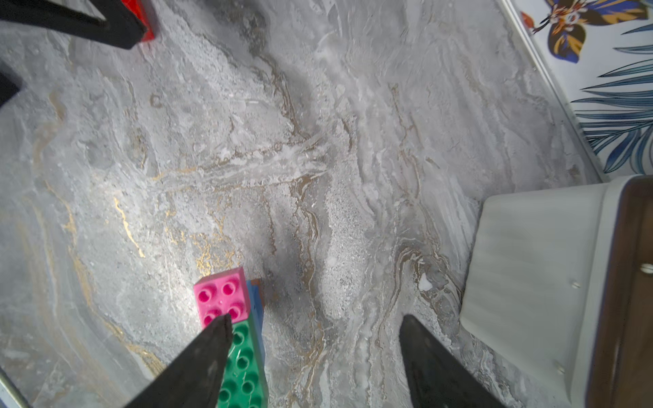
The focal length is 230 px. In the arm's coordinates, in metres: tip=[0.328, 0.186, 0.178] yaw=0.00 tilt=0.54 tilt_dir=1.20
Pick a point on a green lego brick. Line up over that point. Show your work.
Green lego brick: pixel (243, 390)
Going straight down, the gripper lands at: (285, 252)
Gap right in the image ≈ -0.035 m
Gap up in the image ≈ -0.064 m
Image right, in the arm's axes = (cos(yaw), sin(yaw)) = (cos(0.00), sin(0.00)) = (1.000, 0.000)
Image up, in the arm's axes = (-sin(yaw), cos(yaw)) = (0.000, 1.000)
Move = gap right × image right + gap up × image up = -0.035 × (1.000, 0.000) + (-0.064) × (0.000, 1.000) = (-0.035, -0.064) m
New position = tip + move = (0.328, 0.186) + (-0.035, -0.064) = (0.293, 0.122) m
Distance to move = √((-0.035)² + (-0.064)²) = 0.073 m
Lined up to begin with (within 0.02 m)? 0.073 ≥ 0.02, so no
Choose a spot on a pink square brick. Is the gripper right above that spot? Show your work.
Pink square brick: pixel (221, 289)
Going straight down, the gripper lands at: (285, 252)
Gap right in the image ≈ -0.051 m
Gap up in the image ≈ -0.004 m
Image right, in the arm's axes = (cos(yaw), sin(yaw)) = (cos(0.00), sin(0.00)) = (1.000, 0.000)
Image up, in the arm's axes = (-sin(yaw), cos(yaw)) = (0.000, 1.000)
Move = gap right × image right + gap up × image up = -0.051 × (1.000, 0.000) + (-0.004) × (0.000, 1.000) = (-0.051, -0.004) m
New position = tip + move = (0.328, 0.186) + (-0.051, -0.004) = (0.277, 0.182) m
Distance to move = √((-0.051)² + (-0.004)²) = 0.051 m
Lined up (within 0.02 m)? 0.051 ≥ 0.02, so no
